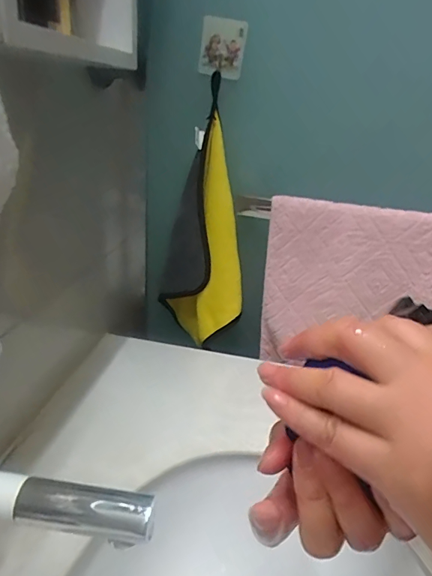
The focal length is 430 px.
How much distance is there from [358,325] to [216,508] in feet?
1.30

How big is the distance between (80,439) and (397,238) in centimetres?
49.3

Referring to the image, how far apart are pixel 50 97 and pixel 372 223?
444 millimetres

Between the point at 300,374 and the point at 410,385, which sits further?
the point at 300,374

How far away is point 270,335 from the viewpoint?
714 millimetres

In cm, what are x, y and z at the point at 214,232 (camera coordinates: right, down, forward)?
(-0.2, -8.7, 67.7)

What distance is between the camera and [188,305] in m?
0.75

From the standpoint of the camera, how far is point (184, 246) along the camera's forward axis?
697 millimetres

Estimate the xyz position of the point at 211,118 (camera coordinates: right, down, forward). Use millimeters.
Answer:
(-6, -248, 631)

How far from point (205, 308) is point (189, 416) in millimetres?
198

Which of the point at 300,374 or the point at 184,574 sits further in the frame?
the point at 184,574

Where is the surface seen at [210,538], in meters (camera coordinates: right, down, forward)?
(-0.006, 0.280, 0.483)

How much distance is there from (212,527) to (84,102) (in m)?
0.55

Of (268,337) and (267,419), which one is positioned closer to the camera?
(267,419)

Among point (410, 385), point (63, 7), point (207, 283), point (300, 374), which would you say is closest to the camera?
point (410, 385)

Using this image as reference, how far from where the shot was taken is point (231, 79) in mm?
618

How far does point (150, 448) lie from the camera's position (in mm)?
499

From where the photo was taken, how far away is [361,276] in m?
0.64

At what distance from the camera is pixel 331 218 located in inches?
24.30

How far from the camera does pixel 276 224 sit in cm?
64.7

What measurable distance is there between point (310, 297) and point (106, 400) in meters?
0.34

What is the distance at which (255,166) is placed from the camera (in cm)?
68.9

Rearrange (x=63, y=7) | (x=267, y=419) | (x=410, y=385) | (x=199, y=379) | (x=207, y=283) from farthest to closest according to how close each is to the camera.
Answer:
(x=207, y=283) → (x=199, y=379) → (x=267, y=419) → (x=63, y=7) → (x=410, y=385)
